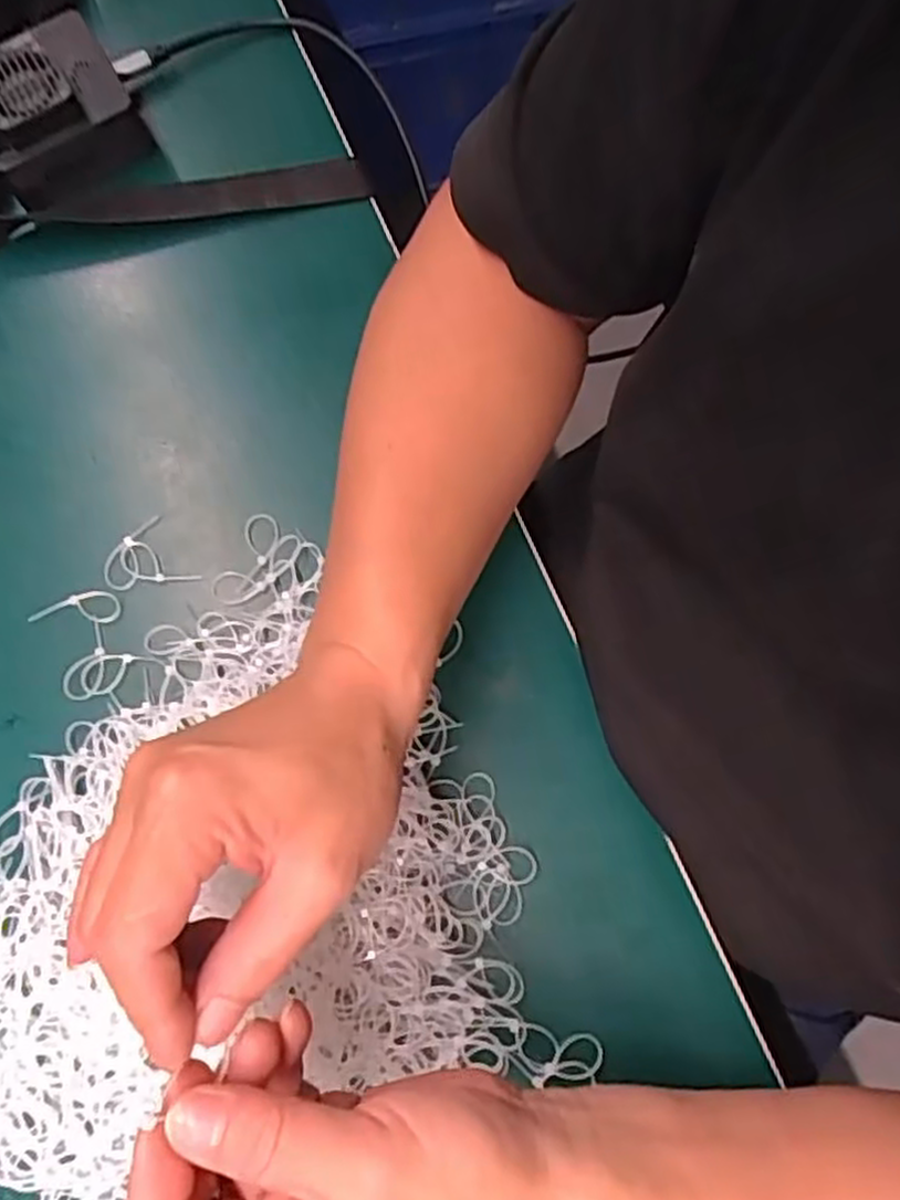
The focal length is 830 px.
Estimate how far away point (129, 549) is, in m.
0.386
